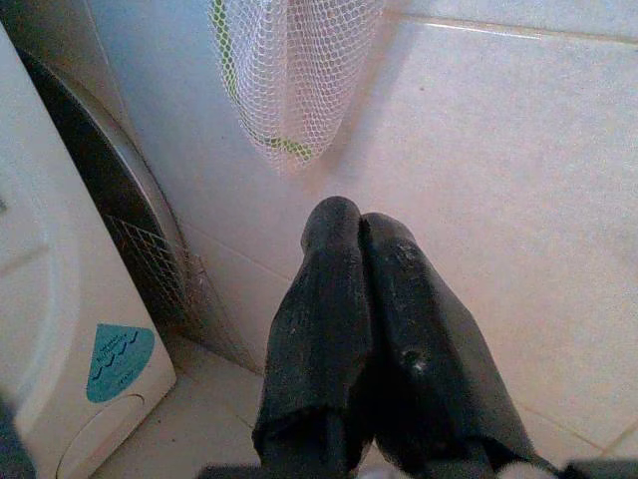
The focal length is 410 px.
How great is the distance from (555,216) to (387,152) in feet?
0.377

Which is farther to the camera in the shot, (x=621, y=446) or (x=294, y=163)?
(x=621, y=446)

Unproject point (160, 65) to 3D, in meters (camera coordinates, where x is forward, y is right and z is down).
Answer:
(0.386, -0.151, -0.161)

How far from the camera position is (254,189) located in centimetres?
40.7

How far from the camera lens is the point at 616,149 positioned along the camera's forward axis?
0.210 m

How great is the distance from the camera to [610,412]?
306mm

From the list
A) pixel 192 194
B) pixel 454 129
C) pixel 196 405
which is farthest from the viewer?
pixel 196 405

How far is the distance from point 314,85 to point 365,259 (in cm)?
16.7

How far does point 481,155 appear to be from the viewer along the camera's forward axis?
0.253 m

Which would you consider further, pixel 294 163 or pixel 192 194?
pixel 192 194

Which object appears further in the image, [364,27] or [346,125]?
[346,125]

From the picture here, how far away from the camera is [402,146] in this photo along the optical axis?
11.03 inches

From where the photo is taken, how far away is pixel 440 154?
26.9 cm

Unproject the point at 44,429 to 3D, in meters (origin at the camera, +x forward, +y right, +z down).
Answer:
(0.423, -0.287, 0.204)

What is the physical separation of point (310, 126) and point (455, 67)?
0.293 feet

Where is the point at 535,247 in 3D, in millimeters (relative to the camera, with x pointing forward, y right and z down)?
(267, 143, 9)

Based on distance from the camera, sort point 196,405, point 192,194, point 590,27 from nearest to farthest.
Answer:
point 590,27 → point 192,194 → point 196,405

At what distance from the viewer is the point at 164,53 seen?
1.223 feet

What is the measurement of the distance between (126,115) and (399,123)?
1.145ft

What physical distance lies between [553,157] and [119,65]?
0.419 metres

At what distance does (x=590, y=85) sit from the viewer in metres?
0.201

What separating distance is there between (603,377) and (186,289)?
504 millimetres

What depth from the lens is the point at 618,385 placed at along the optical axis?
0.949ft
